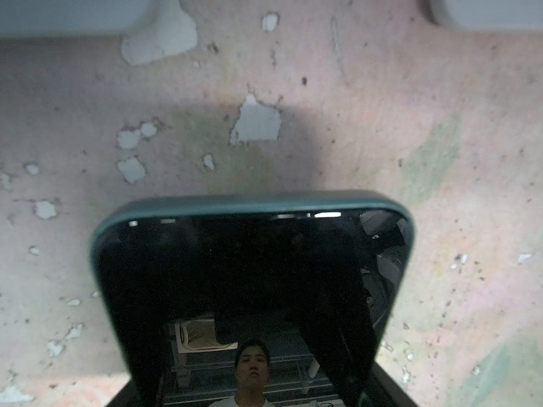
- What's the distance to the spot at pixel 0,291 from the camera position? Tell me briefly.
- 7.3 cm from the camera.
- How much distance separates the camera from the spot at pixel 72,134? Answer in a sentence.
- It's roughly 6.6 cm from the lens.
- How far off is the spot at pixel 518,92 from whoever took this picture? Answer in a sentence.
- I'd say 8.8 cm.
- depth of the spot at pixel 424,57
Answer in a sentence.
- The camera is 7.9 cm from the spot at pixel 424,57.
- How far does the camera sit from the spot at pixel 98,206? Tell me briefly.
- Somewhere near 7.2 cm.
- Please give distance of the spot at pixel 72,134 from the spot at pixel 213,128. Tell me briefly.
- About 4.2 cm apart.
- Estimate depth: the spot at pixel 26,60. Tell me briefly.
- Approximately 6.1 cm.
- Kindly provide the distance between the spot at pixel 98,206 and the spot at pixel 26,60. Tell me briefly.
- Around 4.0 cm.
